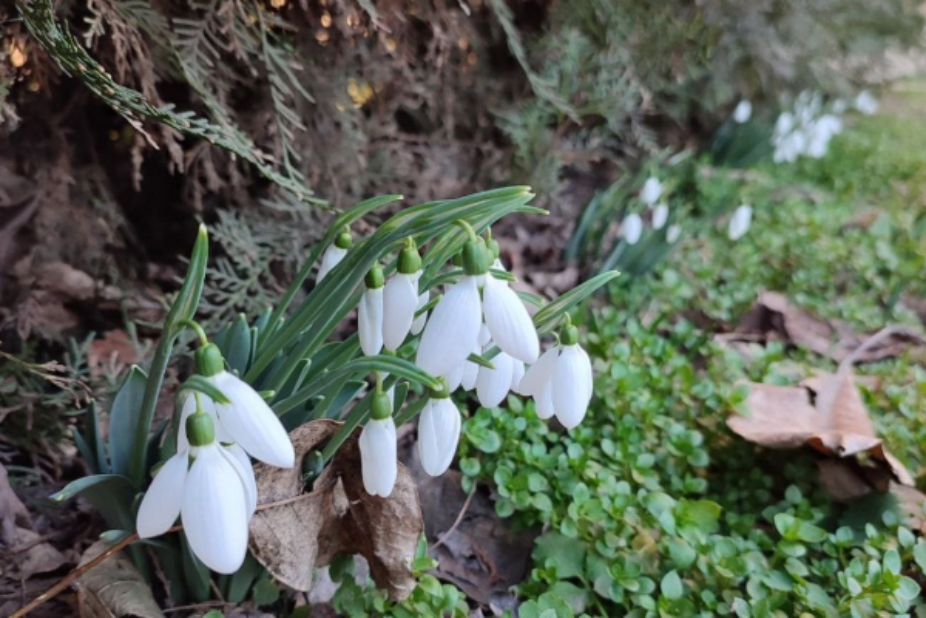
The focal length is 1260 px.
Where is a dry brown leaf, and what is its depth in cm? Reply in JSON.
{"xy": [820, 428], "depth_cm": 35.4}
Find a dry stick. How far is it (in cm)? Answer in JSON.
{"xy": [457, 519], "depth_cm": 33.1}
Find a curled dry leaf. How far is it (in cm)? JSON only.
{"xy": [815, 331], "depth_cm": 45.3}
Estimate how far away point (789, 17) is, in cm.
60.6
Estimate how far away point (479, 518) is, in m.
0.338
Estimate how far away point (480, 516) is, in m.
0.339
